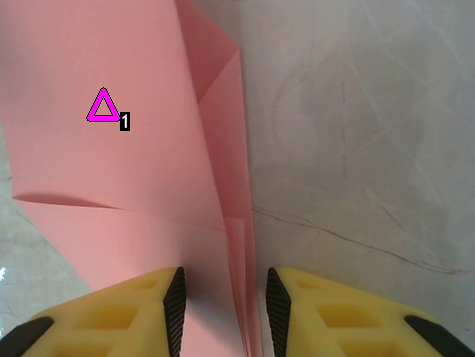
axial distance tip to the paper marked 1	0.03 meters
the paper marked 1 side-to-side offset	left 0.04 meters
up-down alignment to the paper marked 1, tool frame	up 0.04 meters
